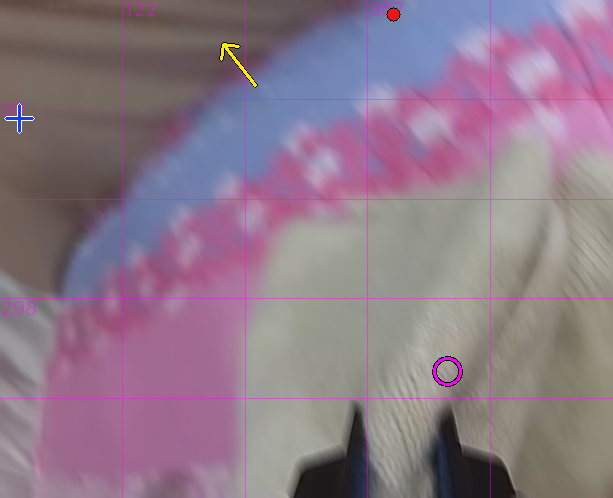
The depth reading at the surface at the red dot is 44.8 cm.
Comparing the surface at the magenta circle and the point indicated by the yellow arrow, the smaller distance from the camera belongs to the surface at the magenta circle.
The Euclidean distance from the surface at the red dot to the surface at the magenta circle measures 43.9 cm.
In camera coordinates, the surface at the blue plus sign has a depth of 62.7 cm.
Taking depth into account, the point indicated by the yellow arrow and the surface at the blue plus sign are 35.2 cm apart.
